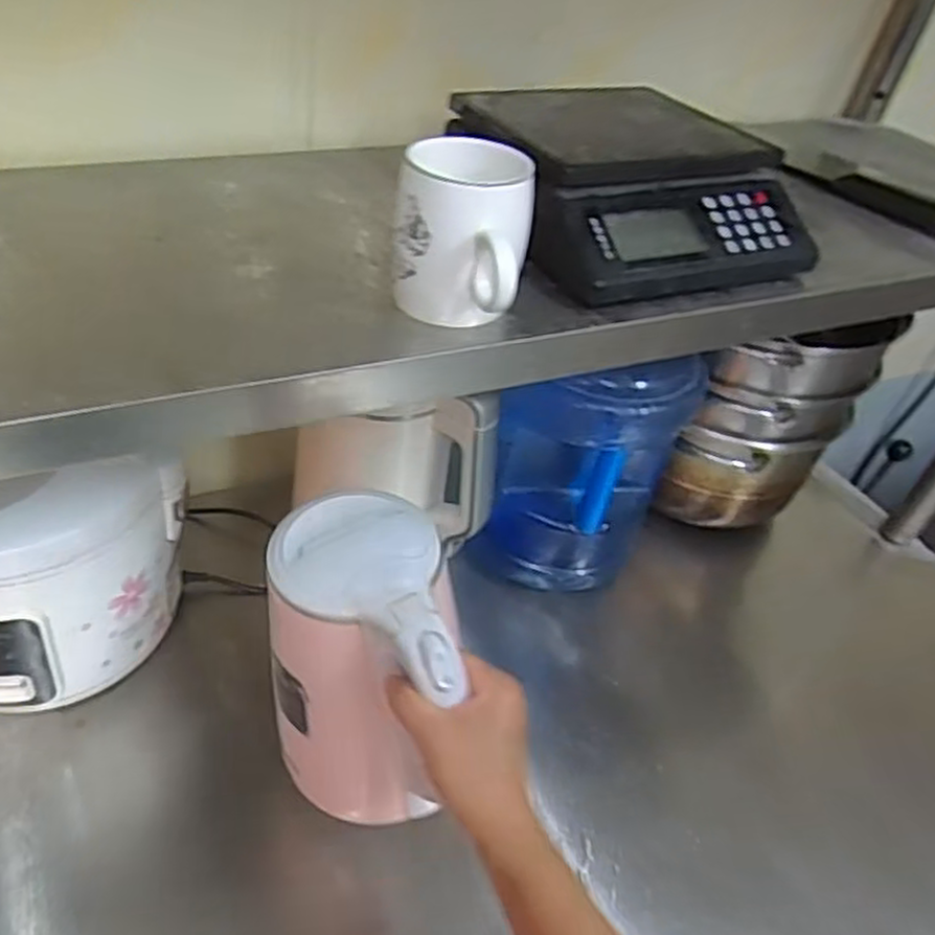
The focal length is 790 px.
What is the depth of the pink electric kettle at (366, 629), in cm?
56.9
